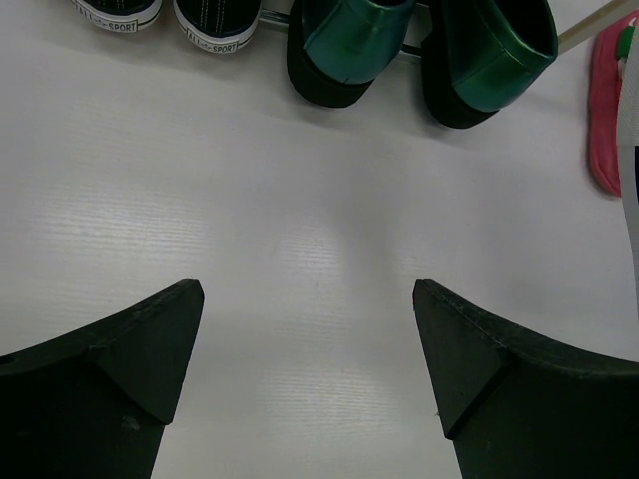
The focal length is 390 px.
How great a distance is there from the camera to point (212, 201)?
1.090ft

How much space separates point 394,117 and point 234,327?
0.26 meters

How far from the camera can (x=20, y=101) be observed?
292 mm

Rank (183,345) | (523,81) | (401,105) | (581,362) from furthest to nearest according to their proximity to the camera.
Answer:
(401,105) → (523,81) → (183,345) → (581,362)

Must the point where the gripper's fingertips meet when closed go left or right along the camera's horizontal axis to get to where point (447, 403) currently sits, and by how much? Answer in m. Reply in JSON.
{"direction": "right", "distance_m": 0.043}

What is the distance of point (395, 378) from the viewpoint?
37.3 centimetres

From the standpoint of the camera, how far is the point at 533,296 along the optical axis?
43.9 cm

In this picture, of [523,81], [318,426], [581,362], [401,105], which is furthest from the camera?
[401,105]

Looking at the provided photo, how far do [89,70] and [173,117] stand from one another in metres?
0.07

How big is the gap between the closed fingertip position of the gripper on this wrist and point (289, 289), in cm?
20.0

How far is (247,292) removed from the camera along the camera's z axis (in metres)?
0.34

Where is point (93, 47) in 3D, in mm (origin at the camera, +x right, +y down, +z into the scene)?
(-185, -160, 312)

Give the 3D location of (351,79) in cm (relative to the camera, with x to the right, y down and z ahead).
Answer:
(2.3, -12.7, 29.8)

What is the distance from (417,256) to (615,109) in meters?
0.32

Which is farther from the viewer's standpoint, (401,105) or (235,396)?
(401,105)

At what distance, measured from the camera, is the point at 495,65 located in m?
0.31

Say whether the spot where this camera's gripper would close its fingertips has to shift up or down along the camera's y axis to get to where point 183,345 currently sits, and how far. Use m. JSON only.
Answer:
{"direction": "down", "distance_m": 0.018}

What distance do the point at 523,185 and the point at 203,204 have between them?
14.01 inches

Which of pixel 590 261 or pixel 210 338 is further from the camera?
pixel 590 261

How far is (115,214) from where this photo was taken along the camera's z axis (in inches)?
12.07

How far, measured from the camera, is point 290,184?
1.169 ft

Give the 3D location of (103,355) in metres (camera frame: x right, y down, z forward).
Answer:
(-0.048, 0.024, 0.085)

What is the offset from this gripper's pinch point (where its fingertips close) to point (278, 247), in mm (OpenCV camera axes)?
(-34, -14, 198)

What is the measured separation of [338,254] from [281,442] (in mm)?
171

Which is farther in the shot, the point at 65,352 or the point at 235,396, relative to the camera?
the point at 235,396

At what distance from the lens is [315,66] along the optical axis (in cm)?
29.6

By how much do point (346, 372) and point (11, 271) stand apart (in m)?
0.28
